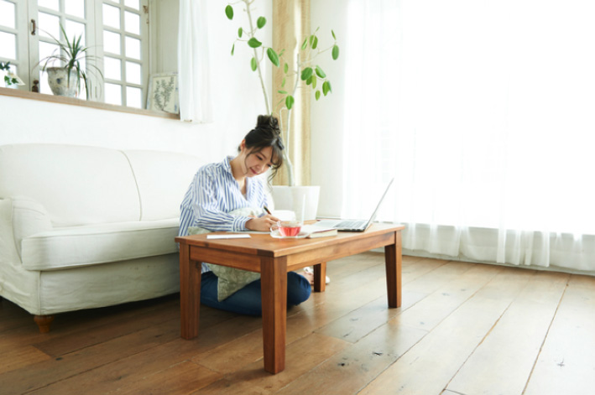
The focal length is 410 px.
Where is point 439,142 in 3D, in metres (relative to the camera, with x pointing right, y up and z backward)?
(1.07, 0.42, -3.08)

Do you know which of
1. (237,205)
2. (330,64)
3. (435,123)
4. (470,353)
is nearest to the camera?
(470,353)

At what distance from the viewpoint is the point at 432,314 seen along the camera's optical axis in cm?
185

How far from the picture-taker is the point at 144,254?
1867 mm

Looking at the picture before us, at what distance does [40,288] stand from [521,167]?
284cm

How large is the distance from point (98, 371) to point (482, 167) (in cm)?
266

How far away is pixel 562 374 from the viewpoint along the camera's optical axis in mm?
1281

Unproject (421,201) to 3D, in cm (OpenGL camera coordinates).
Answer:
(97, -3, -318)

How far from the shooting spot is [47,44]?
2.88 metres

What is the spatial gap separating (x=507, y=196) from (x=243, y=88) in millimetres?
2316

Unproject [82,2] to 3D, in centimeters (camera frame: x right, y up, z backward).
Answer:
(-160, 145, -305)

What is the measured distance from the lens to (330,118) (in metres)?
3.72

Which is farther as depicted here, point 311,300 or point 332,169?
point 332,169

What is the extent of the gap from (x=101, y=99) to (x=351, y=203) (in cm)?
215

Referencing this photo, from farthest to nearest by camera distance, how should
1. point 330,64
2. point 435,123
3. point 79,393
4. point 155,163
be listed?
point 330,64, point 435,123, point 155,163, point 79,393

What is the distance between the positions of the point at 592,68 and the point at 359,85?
1.62 meters

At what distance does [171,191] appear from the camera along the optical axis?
100 inches

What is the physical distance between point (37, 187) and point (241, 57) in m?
2.15

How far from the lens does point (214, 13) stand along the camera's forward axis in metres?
3.35

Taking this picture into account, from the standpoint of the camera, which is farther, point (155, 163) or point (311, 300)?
point (155, 163)

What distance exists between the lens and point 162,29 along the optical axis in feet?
11.2

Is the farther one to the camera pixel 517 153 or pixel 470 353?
pixel 517 153

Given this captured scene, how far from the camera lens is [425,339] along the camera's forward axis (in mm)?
1562
